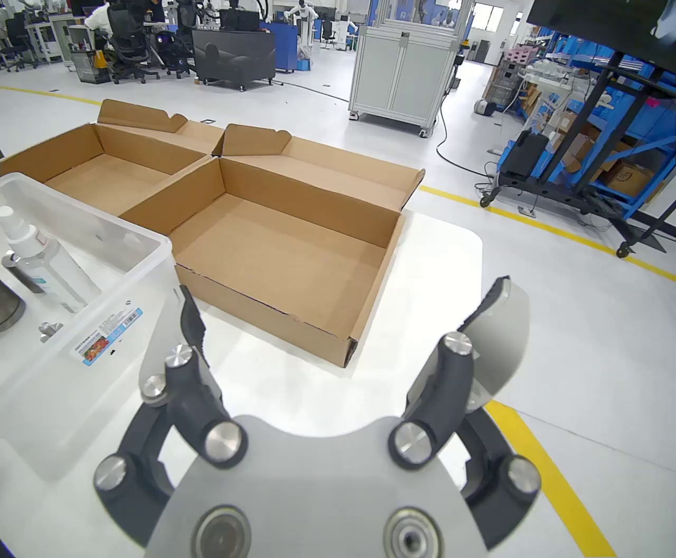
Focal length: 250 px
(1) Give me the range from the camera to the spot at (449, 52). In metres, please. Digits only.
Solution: 1.934
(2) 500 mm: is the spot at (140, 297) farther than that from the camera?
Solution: no
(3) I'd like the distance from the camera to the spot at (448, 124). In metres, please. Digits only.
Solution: 2.856
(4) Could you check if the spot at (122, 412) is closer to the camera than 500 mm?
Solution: yes
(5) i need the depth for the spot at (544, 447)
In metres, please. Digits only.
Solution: 0.727
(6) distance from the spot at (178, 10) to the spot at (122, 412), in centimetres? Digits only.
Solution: 514.2
